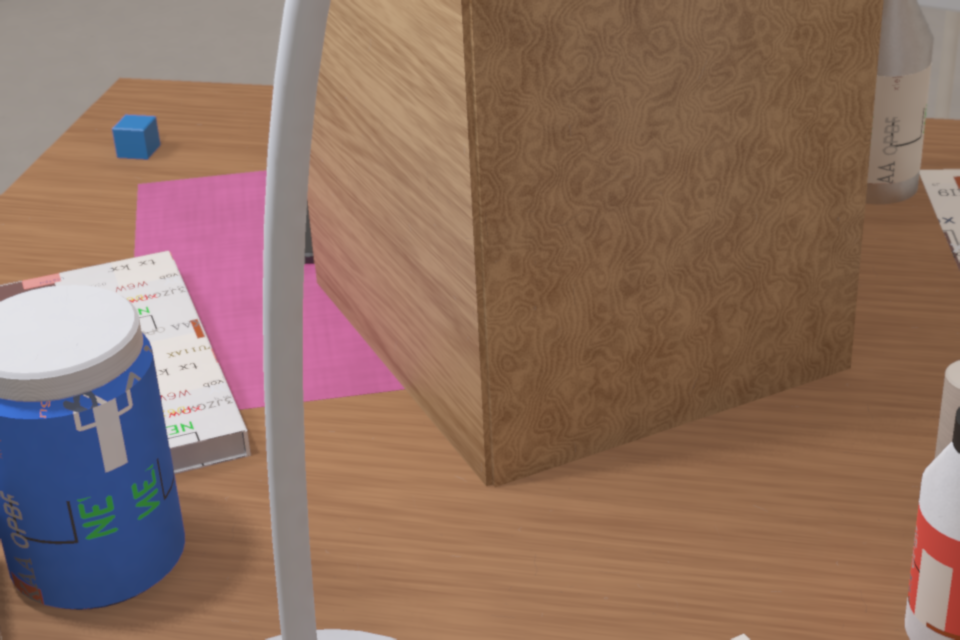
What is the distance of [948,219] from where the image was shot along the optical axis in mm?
1045

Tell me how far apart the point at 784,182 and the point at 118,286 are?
0.407m

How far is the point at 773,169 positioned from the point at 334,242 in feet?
0.893

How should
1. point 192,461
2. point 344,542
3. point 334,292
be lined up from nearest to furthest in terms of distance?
point 344,542
point 192,461
point 334,292

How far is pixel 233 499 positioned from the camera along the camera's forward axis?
0.827 metres

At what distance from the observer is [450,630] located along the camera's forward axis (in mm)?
737

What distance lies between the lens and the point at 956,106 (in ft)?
11.187

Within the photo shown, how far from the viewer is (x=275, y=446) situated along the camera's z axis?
0.579 m

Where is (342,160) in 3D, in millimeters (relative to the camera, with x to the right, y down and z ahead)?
(-75, -88, 898)

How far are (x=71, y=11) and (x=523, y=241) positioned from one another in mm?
3596

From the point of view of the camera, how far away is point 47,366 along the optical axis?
694mm

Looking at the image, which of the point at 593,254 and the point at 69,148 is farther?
the point at 69,148

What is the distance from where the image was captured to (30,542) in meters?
0.736

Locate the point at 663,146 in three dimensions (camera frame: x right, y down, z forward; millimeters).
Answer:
(87, -82, 773)

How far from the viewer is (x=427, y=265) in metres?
0.819

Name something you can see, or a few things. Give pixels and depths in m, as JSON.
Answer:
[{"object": "jar", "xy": [83, 451], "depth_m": 0.710}]

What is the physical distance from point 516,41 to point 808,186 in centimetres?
19.7

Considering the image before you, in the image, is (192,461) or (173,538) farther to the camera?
(192,461)
